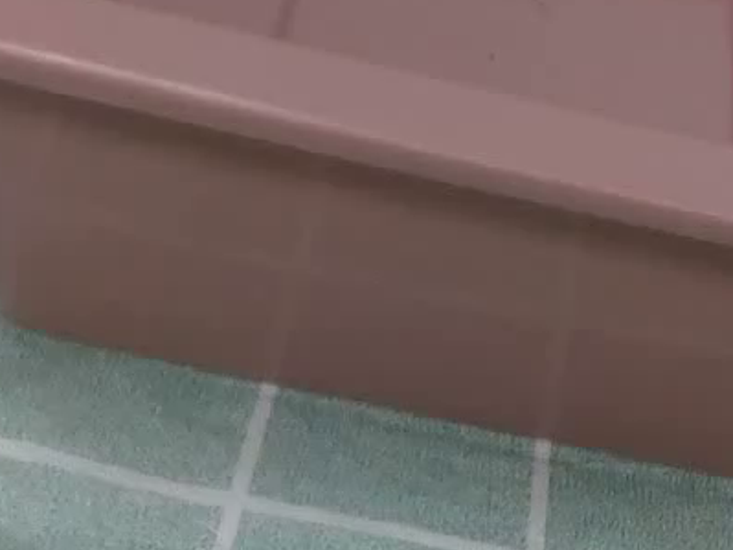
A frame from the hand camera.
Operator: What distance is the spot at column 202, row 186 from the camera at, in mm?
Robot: Estimated at 238 mm.
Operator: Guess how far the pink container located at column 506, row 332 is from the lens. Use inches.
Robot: Roughly 10.3 in from the viewpoint.
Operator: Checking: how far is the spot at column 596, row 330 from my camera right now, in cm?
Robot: 25.4 cm or so.
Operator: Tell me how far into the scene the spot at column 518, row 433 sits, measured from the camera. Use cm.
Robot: Around 29.5 cm.
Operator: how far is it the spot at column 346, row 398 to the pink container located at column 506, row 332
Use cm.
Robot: Roughly 4.3 cm.
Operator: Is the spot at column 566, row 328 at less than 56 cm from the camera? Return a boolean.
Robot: true
